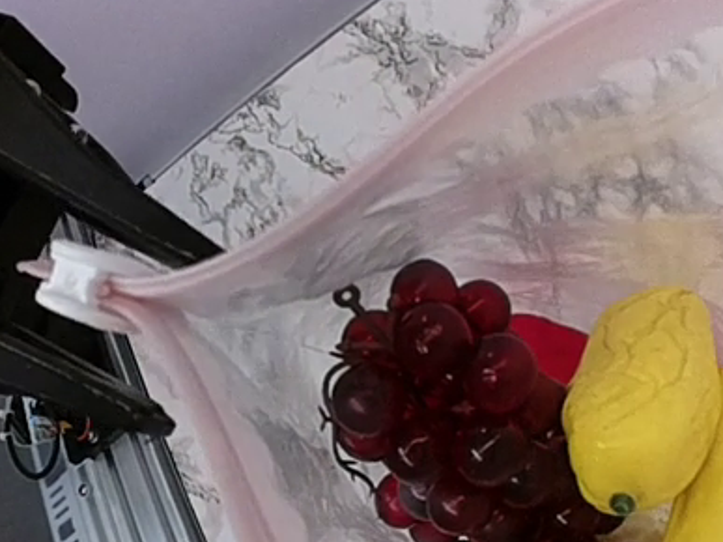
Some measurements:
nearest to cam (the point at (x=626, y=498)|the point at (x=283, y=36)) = the point at (x=626, y=498)
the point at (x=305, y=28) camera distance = 672 millimetres
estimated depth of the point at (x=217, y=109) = 673 millimetres
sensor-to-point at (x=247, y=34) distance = 662 millimetres
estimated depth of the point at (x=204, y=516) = 420 millimetres
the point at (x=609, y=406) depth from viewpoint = 148 millimetres
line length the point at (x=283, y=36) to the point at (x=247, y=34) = 42 millimetres
